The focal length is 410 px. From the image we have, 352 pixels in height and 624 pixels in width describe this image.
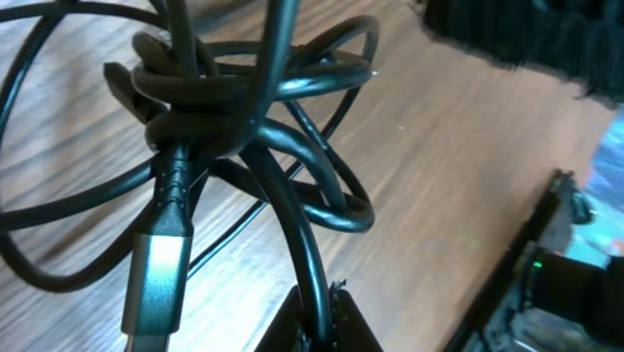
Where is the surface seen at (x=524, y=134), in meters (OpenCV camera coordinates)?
(0.242, -0.047, 0.457)

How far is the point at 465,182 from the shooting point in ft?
1.305

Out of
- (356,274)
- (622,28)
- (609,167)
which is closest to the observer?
(622,28)

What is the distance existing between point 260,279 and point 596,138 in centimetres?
56.9

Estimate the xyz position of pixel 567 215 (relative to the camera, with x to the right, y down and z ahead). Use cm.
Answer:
(31.8, 5.0, 50.1)

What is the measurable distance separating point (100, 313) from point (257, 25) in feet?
0.586

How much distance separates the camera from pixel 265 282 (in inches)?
10.79

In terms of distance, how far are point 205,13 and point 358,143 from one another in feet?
0.459

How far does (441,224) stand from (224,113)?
33.7cm

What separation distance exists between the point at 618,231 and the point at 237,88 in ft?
4.138

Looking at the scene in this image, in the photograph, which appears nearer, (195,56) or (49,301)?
(195,56)

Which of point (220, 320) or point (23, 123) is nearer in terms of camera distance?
point (23, 123)

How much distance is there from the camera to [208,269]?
9.76 inches

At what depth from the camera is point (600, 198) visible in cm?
102.1

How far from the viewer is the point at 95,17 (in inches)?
7.60

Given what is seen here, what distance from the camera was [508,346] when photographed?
430 millimetres

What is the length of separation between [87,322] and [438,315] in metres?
0.310

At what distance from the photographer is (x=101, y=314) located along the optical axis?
0.216 m

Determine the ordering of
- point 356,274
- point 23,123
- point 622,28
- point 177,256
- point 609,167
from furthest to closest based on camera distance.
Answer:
point 609,167 > point 356,274 > point 23,123 > point 177,256 > point 622,28

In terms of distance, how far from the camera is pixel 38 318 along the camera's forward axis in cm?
19.9

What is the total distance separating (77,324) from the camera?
0.687 ft

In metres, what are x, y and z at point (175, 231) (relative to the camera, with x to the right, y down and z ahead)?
(-0.027, 0.011, 0.082)

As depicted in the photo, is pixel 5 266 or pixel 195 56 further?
pixel 5 266
